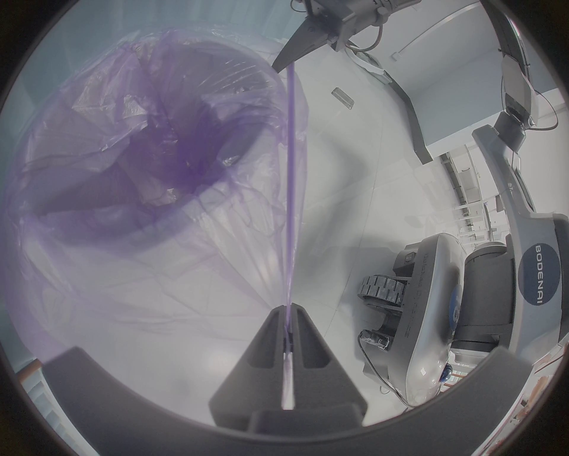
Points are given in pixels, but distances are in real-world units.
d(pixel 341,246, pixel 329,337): 10 inches
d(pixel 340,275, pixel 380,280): 4 inches
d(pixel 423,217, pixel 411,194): 7 inches
